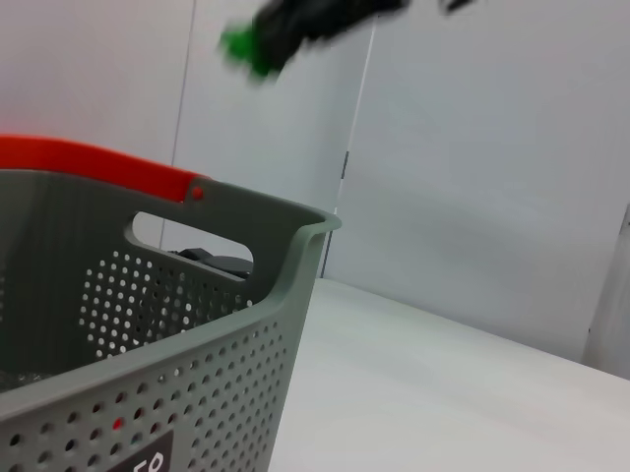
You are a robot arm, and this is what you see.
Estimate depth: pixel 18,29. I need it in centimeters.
41.4 centimeters
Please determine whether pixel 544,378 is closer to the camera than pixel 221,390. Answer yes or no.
no
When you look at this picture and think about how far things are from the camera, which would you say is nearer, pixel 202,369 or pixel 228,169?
pixel 202,369
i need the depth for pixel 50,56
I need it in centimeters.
44.1 centimeters
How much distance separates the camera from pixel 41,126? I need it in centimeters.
44.9 centimeters
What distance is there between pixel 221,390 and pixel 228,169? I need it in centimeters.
41.8 centimeters
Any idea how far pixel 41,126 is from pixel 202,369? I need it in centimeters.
28.6 centimeters
